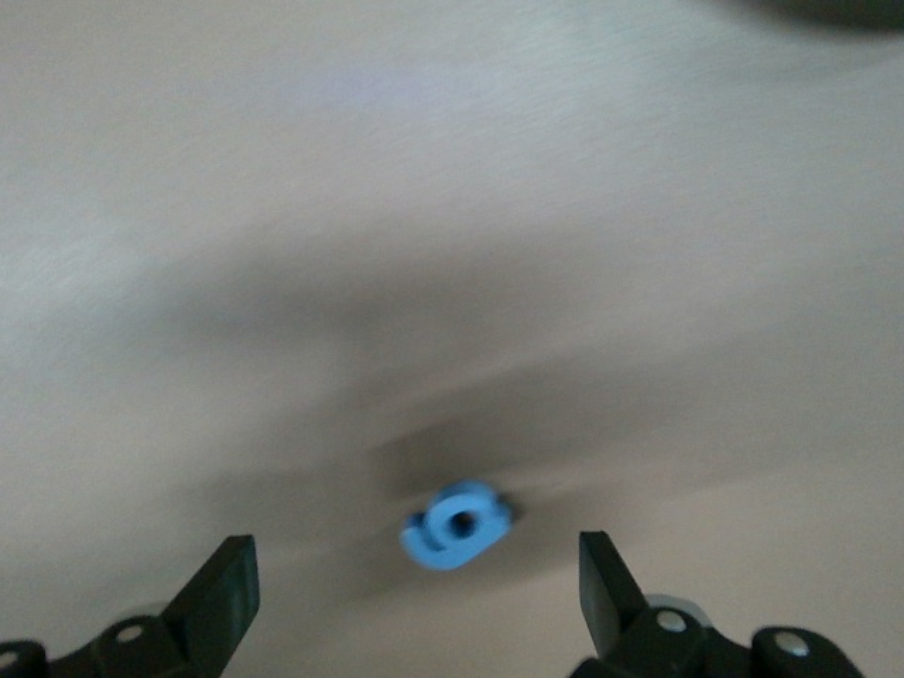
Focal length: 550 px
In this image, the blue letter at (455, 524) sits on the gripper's right.
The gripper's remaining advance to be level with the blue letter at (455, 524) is 2.0 centimeters.
